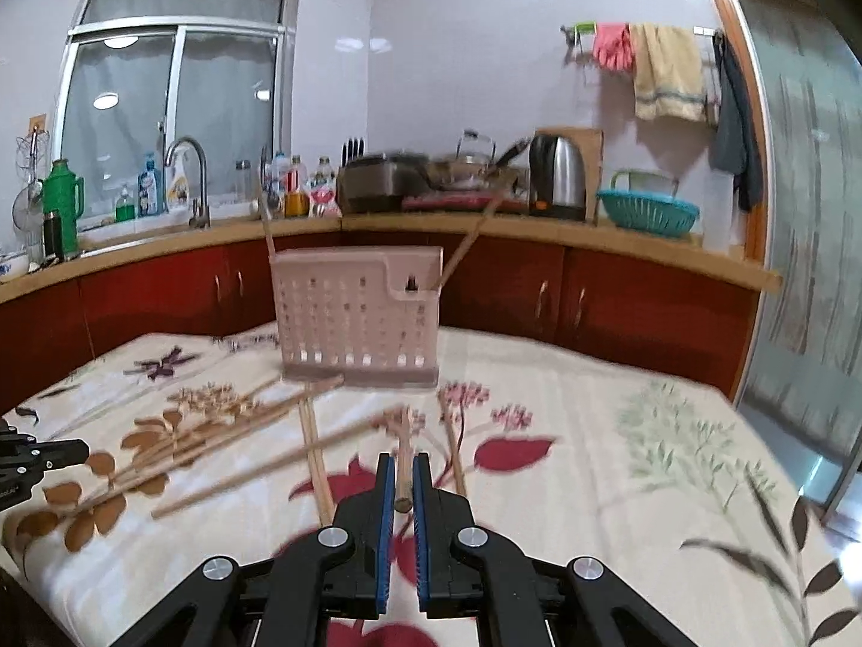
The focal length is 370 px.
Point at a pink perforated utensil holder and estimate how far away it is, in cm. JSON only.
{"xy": [348, 316], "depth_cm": 38.2}
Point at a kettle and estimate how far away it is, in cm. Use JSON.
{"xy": [558, 175], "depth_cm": 71.9}
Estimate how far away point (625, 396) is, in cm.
38.9
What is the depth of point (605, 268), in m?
0.579
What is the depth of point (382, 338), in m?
0.389
